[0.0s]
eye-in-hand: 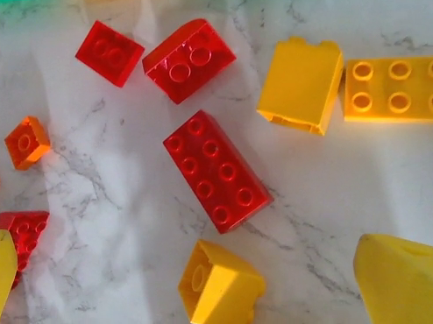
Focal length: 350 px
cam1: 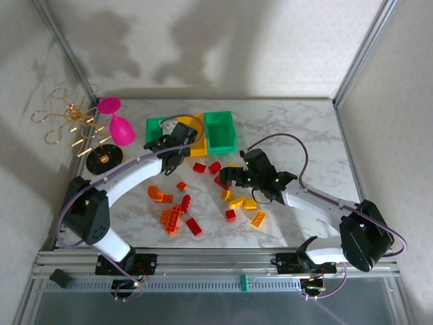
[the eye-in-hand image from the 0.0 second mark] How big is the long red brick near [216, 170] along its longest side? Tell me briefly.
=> I'd say 6.3 centimetres.
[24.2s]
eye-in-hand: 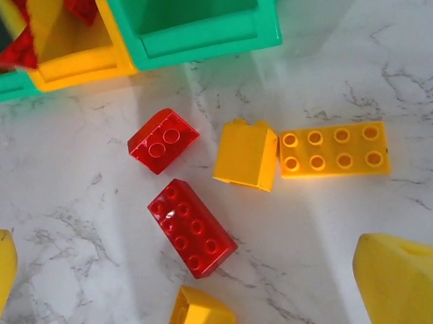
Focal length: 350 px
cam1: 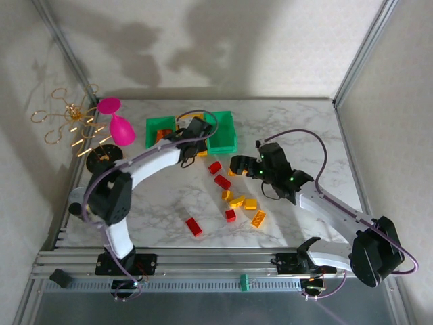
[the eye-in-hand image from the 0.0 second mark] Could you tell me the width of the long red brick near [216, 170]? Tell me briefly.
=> It's about 3.3 centimetres across.
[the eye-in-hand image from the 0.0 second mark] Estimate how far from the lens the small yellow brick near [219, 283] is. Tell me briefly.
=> The depth is 16.8 centimetres.
